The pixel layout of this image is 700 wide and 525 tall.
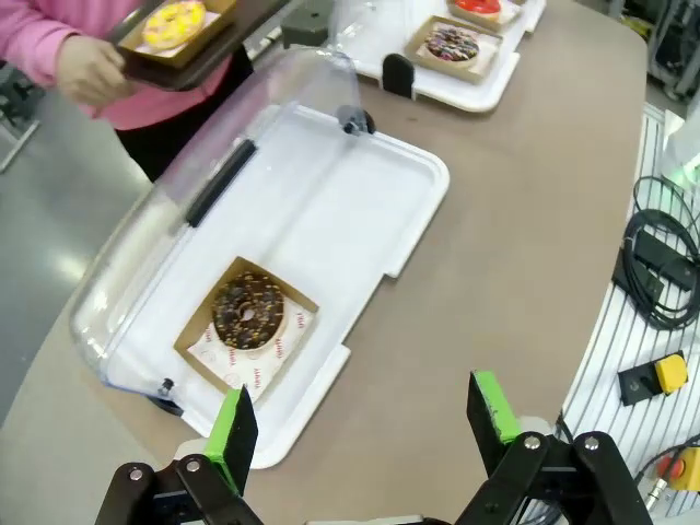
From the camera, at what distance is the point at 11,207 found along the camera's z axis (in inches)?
75.75

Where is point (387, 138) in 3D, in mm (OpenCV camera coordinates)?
(54, -179, 528)

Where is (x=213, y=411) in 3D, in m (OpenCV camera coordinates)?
(-0.159, 0.170, 0.427)

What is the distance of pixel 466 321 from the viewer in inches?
17.86

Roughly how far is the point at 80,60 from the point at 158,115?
0.346 meters

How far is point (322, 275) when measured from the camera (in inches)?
19.23

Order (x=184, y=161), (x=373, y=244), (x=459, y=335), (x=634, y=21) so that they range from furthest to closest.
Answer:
(x=634, y=21)
(x=373, y=244)
(x=459, y=335)
(x=184, y=161)

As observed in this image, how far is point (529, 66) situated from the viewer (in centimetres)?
59.3

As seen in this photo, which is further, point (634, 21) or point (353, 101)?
point (634, 21)

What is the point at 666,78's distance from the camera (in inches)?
61.17

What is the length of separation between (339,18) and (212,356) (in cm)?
51.2

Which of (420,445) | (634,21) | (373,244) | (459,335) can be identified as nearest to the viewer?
(420,445)

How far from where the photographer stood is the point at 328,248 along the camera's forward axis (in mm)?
501

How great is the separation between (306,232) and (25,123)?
10.736ft

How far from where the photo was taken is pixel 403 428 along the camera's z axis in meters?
0.417

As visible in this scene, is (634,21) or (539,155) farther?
(634,21)

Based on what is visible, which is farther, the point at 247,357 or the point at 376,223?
the point at 376,223

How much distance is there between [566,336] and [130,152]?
2.984ft

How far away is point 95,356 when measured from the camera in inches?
11.57

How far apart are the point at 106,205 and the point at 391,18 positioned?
1.856 m

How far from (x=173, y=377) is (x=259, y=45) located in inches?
72.97

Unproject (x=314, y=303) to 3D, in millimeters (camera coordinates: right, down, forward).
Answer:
(-40, 41, 450)

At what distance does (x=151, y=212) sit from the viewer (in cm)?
33.8
